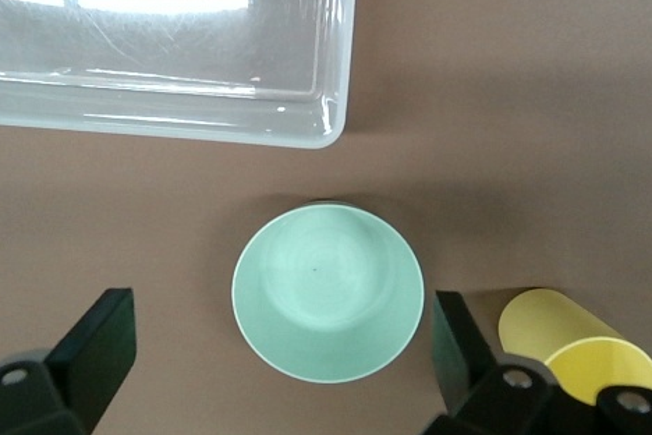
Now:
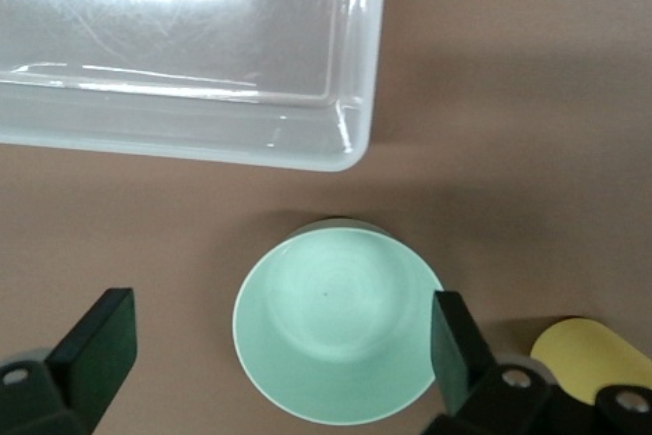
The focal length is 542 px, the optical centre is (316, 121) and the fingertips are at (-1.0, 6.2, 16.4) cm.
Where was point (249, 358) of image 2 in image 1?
[247, 326]
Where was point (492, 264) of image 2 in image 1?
[463, 241]
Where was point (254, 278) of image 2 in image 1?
[250, 251]
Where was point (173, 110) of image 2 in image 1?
[178, 105]
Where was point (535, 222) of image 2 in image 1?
[503, 207]
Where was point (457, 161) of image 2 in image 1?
[431, 151]
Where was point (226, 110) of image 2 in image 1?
[225, 104]
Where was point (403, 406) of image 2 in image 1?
[383, 365]
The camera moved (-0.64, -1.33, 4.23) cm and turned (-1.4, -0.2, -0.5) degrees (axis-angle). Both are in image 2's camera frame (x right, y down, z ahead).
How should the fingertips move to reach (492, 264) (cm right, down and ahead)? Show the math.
Same point in image 1: (463, 241)
Lens distortion: small
Corrected for the turn = (463, 241) rotated by (1.4, 0.2, 0.5) degrees = (463, 229)
Parallax in y = 229 - 264 = -35 px
Pixels from centre = 229 - 121 = 108 px
Depth = (focal length · move down - pixels from centre · move ahead) / parallax = (542 · (-1.33) - 108 · 4.23) / (-35) = (-720.86 - 456.84) / (-35) = -1177.7 / (-35) = 33.6 cm
Right of the camera = (x - centre x) · depth / focal length = (492 - 316) · 33.6 / 542 = 10.9 cm
Down from the camera = (y - centre y) · depth / focal length = (264 - 121) · 33.6 / 542 = 8.9 cm
From the fingertips = (right, down, depth) - fingertips = (10.9, 8.9, 33.6) - (-1.0, 6.2, 16.4) = (11.9, 2.7, 17.2) cm
Would closing now pinch that exact spot? no
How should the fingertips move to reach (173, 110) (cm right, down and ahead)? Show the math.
Same point in image 1: (178, 105)
Lens distortion: small
Corrected for the turn = (178, 105) rotated by (1.4, 0.2, 0.5) degrees = (180, 91)
Parallax in y = 91 - 110 = -19 px
Pixels from centre = 91 - 121 = -30 px
Depth = (focal length · move down - pixels from centre · move ahead) / parallax = (542 · (-1.33) - (-30) · 4.23) / (-19) = (-720.86 - (-126.9)) / (-19) = -593.96 / (-19) = 31.3 cm
Right of the camera = (x - centre x) · depth / focal length = (173 - 316) · 31.3 / 542 = -8.3 cm
Down from the camera = (y - centre y) · depth / focal length = (110 - 121) · 31.3 / 542 = -0.6 cm
From the fingertips = (right, down, depth) - fingertips = (-8.3, -0.6, 31.3) - (-1.0, 6.2, 16.4) = (-7.3, -6.8, 14.9) cm
Would closing now pinch that exact spot? no
